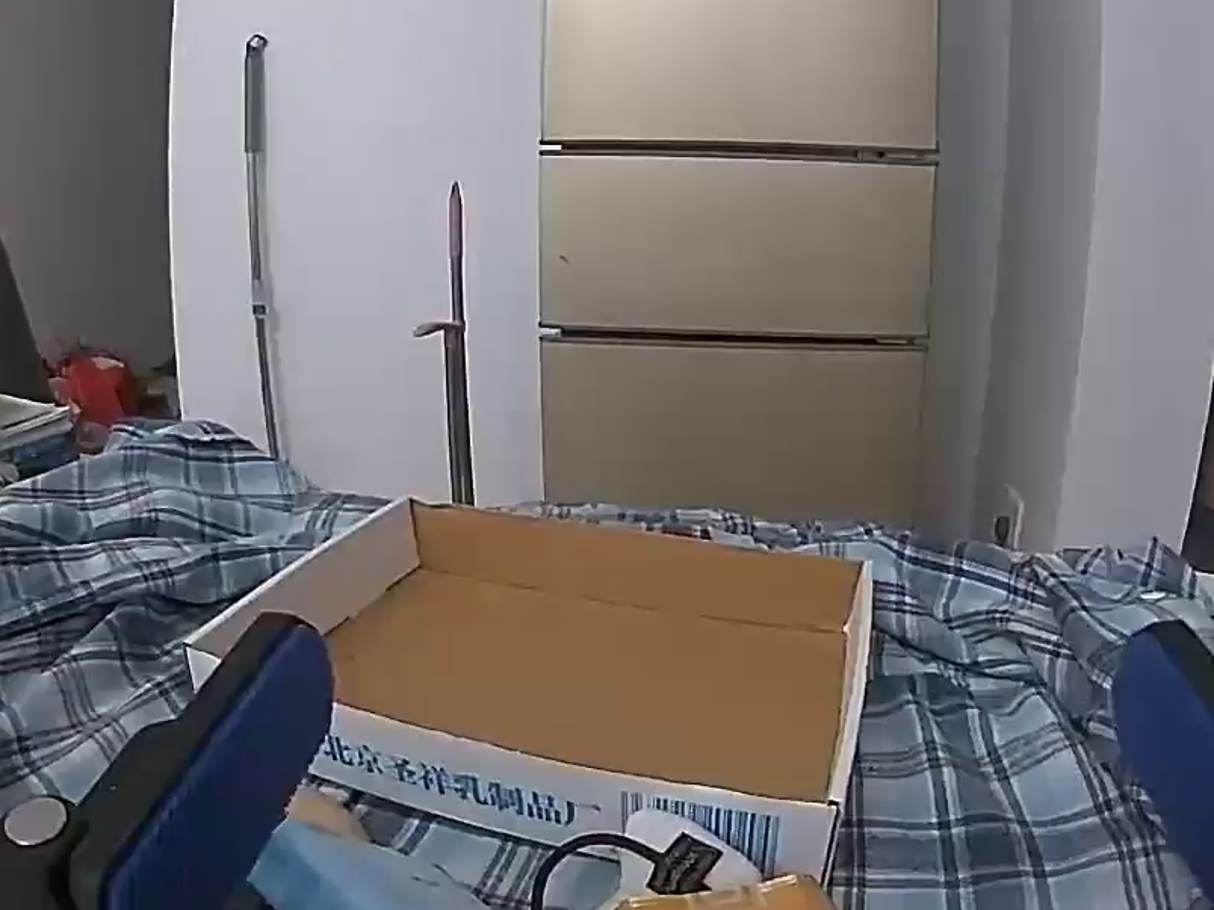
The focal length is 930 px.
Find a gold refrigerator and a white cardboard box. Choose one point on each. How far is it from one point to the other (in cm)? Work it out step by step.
Gold refrigerator: pixel (738, 38), depth ≈ 114.9 cm
White cardboard box: pixel (529, 679), depth ≈ 37.4 cm
Offset in the image plane ≈ 55.5 cm
Depth offset = 114.9 - 37.4 = 77.5 cm
Distance = √(offset in the image plane² + depth offset²) = √(55.5² + 77.5²) = 95.3 cm
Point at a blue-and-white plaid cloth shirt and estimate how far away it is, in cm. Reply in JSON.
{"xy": [1016, 891], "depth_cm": 25.2}
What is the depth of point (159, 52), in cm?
316.0
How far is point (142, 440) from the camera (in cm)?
49.8
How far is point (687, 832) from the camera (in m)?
0.244
